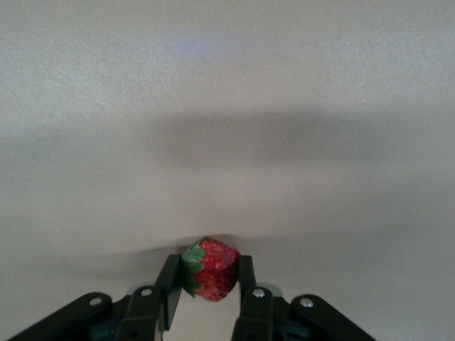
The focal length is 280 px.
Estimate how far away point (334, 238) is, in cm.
17.3
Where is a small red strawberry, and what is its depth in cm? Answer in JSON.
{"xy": [211, 270], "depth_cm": 14.4}
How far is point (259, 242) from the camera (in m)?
0.171
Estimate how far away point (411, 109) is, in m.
0.156
